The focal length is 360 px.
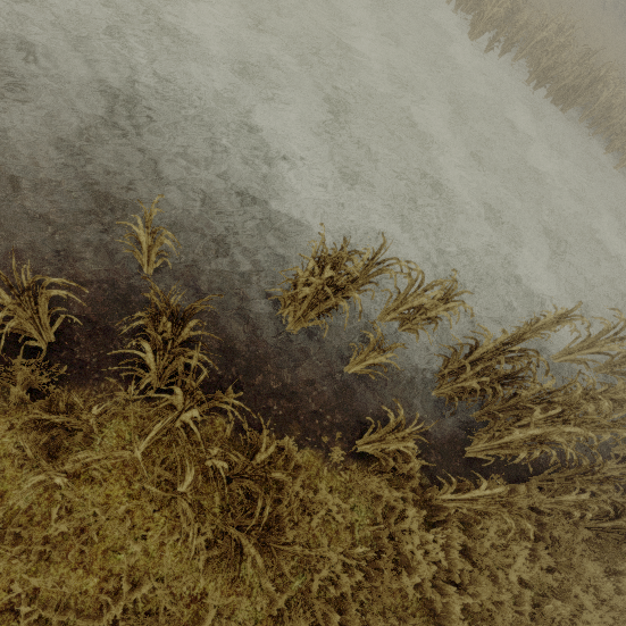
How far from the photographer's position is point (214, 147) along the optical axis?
22.9 ft

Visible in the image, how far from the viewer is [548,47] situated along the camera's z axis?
14312 millimetres

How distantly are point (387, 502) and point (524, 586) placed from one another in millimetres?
2744

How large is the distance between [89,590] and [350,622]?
291 cm

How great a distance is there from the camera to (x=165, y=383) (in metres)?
4.47

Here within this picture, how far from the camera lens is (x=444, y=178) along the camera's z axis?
10057 mm

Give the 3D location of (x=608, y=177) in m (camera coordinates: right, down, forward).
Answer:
(11.33, -5.19, 14.81)

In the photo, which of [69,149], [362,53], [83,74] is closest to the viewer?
[69,149]

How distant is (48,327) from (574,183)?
52.4ft

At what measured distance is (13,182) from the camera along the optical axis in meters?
5.01

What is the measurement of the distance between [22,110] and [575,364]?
11998 mm

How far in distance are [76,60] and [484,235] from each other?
31.5 feet

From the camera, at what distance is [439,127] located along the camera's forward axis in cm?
1116

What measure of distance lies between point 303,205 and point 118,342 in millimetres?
4402

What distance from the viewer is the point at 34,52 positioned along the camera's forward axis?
615 cm

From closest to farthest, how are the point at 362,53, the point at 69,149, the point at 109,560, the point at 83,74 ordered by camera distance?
1. the point at 109,560
2. the point at 69,149
3. the point at 83,74
4. the point at 362,53

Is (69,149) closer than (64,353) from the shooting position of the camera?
No

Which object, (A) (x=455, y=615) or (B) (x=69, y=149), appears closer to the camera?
(A) (x=455, y=615)

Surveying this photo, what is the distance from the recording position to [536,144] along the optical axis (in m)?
13.4

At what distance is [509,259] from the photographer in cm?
963

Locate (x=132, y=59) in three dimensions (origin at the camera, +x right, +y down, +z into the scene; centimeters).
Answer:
(-357, -497, 708)

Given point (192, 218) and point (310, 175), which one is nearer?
point (192, 218)

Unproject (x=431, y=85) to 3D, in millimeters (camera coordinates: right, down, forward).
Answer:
(3757, -7296, 12121)
